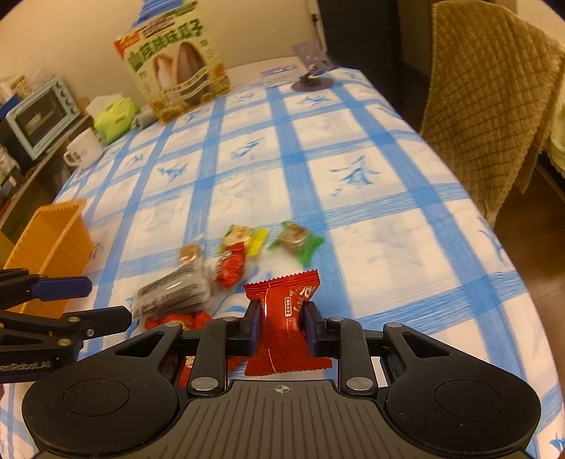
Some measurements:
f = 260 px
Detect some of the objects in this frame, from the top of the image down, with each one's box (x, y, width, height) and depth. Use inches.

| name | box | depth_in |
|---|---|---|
| yellow snack bag | [114, 0, 116, 124] | 16.3 |
| green tissue pack | [94, 97, 46, 47] | 21.9 |
| white mug | [63, 128, 40, 41] | 19.1 |
| brown candy | [278, 223, 31, 32] | 8.4 |
| yellow candy | [246, 228, 23, 28] | 9.4 |
| brown candy | [179, 243, 22, 23] | 9.2 |
| clear plastic package | [131, 258, 79, 61] | 7.7 |

